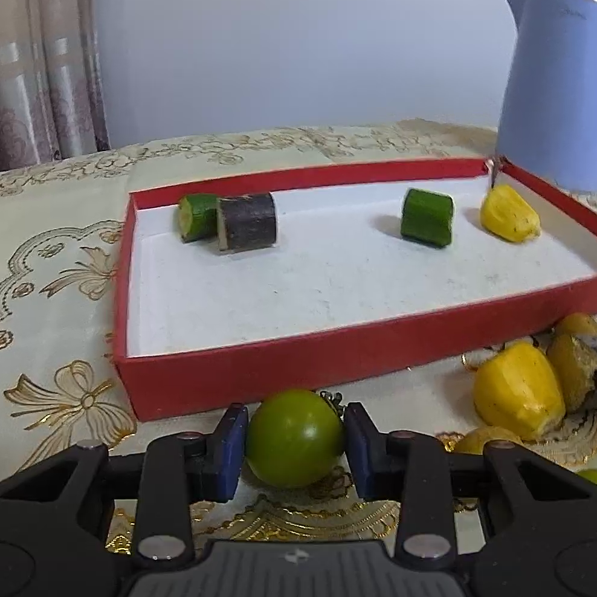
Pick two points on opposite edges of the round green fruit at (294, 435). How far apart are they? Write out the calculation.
Real size: about 3.2 cm
Edges: (292, 489), (297, 389)
Apparent size = sqrt((297 - 292)^2 + (489 - 389)^2) = 100 px
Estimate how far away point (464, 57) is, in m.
0.909
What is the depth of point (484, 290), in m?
0.255
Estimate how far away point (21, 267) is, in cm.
28.4
